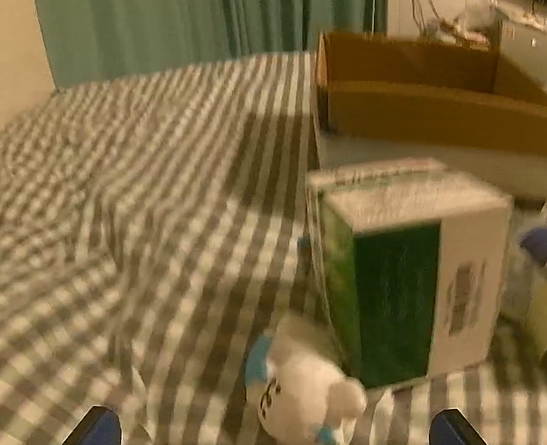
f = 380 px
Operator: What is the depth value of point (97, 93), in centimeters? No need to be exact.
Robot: around 66 cm
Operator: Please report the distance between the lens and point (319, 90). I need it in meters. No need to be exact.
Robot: around 0.27 m
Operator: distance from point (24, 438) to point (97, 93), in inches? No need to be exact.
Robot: around 27 in
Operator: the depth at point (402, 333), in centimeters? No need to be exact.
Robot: around 15 cm
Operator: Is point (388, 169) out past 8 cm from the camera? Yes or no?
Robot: yes
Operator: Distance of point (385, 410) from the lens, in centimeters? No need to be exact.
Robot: around 15 cm
